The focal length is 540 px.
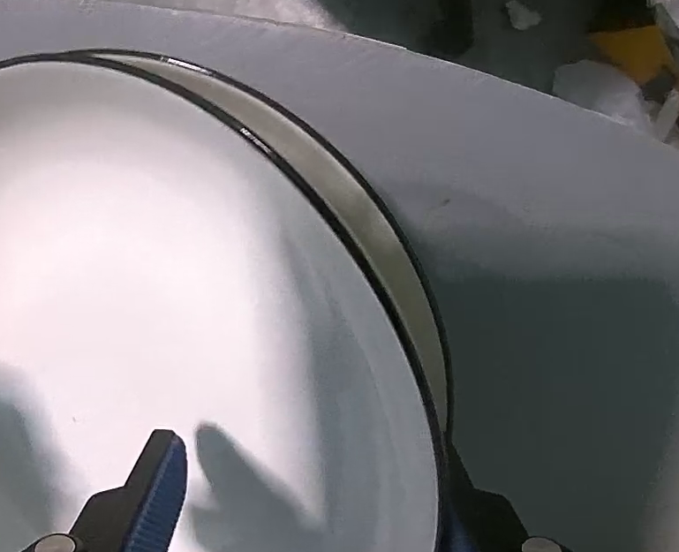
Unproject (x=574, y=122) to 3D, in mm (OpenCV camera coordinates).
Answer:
(62, -41, 130)

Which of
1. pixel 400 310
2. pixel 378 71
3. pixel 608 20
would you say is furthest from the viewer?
pixel 608 20

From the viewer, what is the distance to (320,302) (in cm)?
11.2

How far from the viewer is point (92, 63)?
88 mm

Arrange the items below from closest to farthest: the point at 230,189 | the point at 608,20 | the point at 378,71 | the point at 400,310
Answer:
the point at 400,310 → the point at 230,189 → the point at 378,71 → the point at 608,20

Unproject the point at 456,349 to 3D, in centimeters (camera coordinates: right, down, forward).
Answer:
(3.3, 2.0, 15.1)

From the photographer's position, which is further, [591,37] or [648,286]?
[591,37]

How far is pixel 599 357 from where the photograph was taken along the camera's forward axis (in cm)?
14.7

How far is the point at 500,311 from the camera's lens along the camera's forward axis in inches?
5.75

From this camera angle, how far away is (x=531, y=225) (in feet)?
0.454

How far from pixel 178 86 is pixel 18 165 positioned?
0.059 m

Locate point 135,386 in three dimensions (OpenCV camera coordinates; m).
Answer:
(-0.055, 0.029, 0.138)

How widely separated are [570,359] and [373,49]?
0.333 feet

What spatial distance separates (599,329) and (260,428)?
9.9cm

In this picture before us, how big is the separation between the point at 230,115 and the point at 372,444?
71 mm

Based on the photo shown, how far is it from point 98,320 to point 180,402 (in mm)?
31

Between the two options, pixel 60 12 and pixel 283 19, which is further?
pixel 283 19

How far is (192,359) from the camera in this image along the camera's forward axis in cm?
13.0

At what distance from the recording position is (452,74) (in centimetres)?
13.0

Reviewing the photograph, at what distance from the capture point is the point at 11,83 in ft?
0.309

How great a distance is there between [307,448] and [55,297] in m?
0.079

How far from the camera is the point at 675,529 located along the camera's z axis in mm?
163
